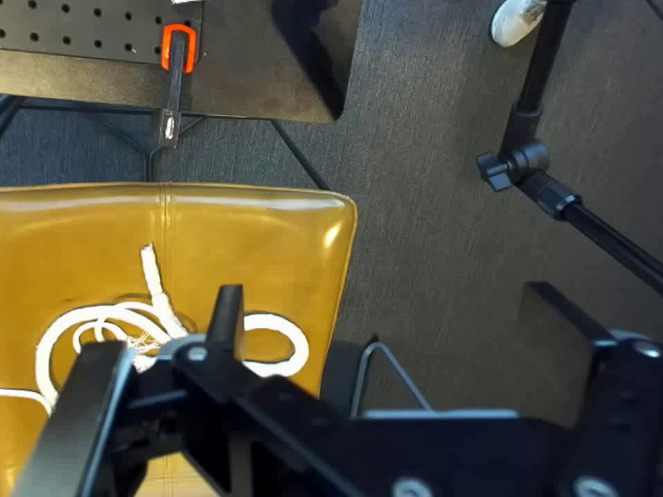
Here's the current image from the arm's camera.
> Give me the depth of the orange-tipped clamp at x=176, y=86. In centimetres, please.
Looks like 47.1 cm.
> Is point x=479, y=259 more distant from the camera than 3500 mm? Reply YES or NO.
NO
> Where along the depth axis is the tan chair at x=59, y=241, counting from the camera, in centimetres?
52.2 cm from the camera.
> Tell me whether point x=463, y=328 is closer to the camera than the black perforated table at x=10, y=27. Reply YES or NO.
NO
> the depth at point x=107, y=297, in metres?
The camera is 0.567 m from point x=107, y=297.
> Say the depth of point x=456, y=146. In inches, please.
60.6 in.
